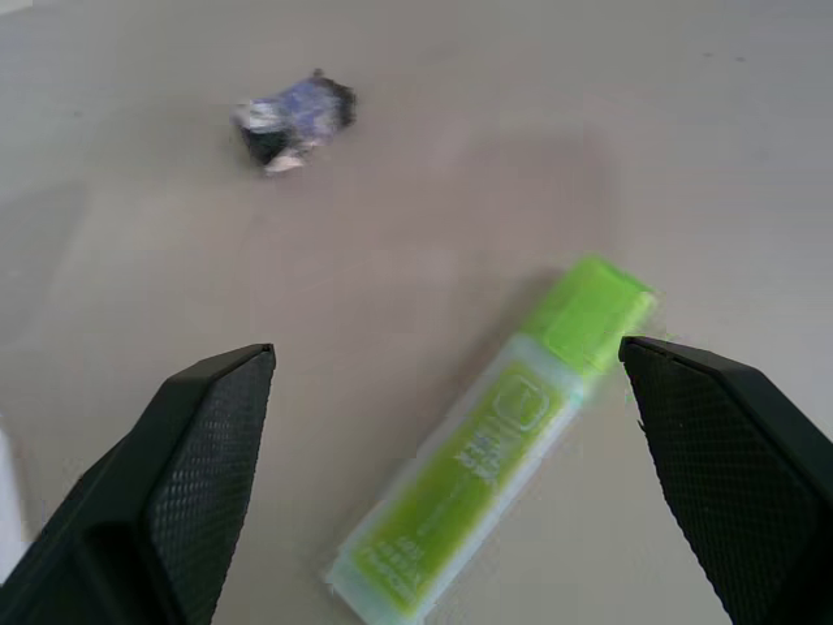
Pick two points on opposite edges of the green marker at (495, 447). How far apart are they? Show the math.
True size ≈ 2.6 cm
Edges: (449, 412), (531, 474)
Size in the image = √((531 − 449)² + (474 − 412)²) = 103 px
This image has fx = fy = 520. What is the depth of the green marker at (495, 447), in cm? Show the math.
Distance = focal length × true size / size in the image = 520 × 2.6 / 103 = 13.1 cm
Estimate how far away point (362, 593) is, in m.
0.12
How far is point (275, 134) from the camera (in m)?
0.17
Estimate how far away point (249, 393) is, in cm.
8.9
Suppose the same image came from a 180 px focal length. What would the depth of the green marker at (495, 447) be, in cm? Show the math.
Distance = focal length × true size / size in the image = 180 × 2.6 / 103 = 4.5 cm
